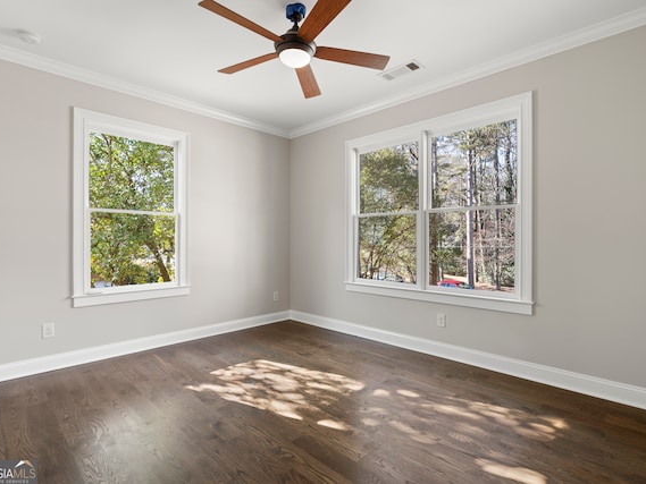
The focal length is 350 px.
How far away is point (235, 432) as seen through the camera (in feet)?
7.28

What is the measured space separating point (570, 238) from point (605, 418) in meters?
1.32

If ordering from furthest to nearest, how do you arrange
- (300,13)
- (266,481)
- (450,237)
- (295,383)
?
(450,237) > (295,383) > (300,13) > (266,481)

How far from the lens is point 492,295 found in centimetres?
333

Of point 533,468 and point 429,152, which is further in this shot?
point 429,152

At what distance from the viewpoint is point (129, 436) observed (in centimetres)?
216

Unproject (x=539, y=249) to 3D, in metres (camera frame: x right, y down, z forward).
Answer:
(1.86, 0.07, 3.00)

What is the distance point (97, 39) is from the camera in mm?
2899

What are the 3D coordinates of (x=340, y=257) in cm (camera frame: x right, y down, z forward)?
(23, 21, 465)

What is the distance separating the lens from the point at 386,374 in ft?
10.4

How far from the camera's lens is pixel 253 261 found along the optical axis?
16.2 ft

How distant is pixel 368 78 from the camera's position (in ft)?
11.7

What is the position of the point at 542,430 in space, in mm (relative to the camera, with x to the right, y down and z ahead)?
(1389, 1195, 2224)

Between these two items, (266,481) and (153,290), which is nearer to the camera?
(266,481)

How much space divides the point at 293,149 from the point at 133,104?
2203 mm

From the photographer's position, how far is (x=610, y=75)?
2670 millimetres

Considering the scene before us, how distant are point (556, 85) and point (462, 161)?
0.98 meters

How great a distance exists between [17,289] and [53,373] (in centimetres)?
81

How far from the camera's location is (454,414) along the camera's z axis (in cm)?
243

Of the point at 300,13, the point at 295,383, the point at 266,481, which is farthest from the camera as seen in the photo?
the point at 295,383

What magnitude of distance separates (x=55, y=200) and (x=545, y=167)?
4396mm

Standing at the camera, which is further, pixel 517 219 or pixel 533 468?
pixel 517 219

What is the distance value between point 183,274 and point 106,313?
0.88 meters
